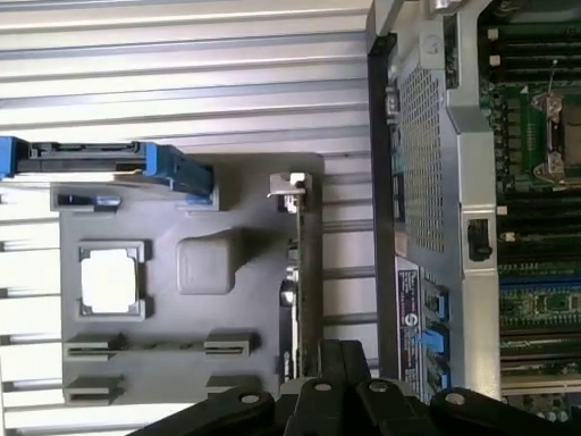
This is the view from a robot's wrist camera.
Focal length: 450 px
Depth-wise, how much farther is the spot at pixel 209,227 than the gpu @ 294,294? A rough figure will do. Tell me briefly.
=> Something like 7 cm.
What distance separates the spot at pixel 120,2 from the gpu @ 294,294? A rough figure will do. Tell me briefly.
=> Just about 29 cm.
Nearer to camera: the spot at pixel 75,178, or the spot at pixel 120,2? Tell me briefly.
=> The spot at pixel 75,178, by the look of it.
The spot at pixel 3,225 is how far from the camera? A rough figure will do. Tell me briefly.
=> Approximately 38 cm.
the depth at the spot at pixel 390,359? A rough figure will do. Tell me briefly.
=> Looks like 36 cm.
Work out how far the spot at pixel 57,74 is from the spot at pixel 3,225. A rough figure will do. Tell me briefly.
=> Around 14 cm, point to point.
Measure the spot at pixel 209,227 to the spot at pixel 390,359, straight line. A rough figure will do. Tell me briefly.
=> About 18 cm apart.
